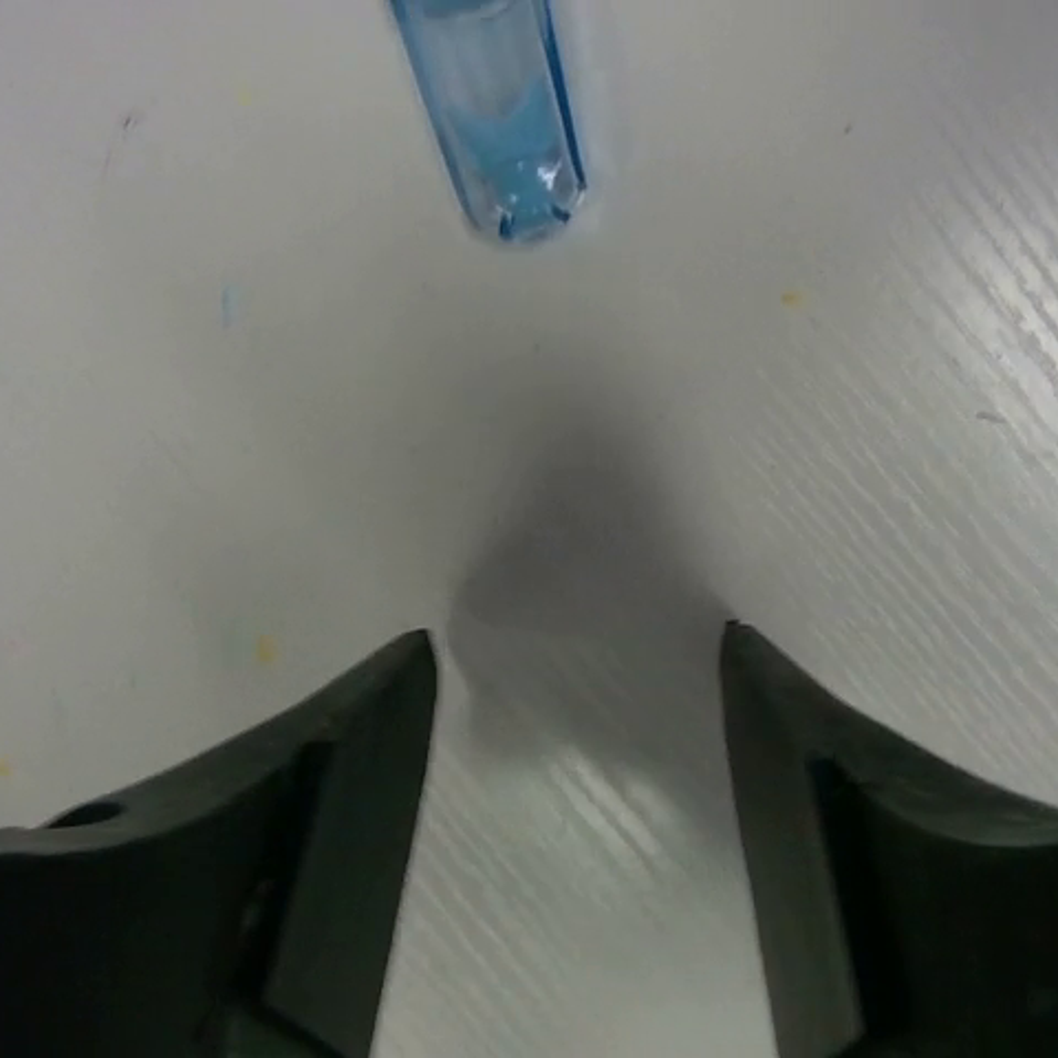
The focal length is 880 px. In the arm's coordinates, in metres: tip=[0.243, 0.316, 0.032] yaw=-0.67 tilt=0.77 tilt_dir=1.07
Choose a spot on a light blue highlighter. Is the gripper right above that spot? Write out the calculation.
Light blue highlighter: pixel (483, 56)
Spot straight below the gripper: (582, 642)
Gap right in the picture ≈ -0.013 m
Gap up in the picture ≈ 0.097 m
Picture right, in the arm's axes = (cos(yaw), sin(yaw)) = (cos(-0.67), sin(-0.67)) = (0.784, -0.621)
Picture up, in the arm's axes = (-sin(yaw), cos(yaw)) = (0.621, 0.784)
Move = gap right × picture right + gap up × picture up = -0.013 × (0.784, -0.621) + 0.097 × (0.621, 0.784) = (0.050, 0.084) m
Goal = tip + move = (0.243, 0.316) + (0.050, 0.084) = (0.293, 0.400) m
Distance to move = √(0.050² + 0.084²) = 0.098 m
Lined up (within 0.02 m)? 0.098 ≥ 0.02, so no
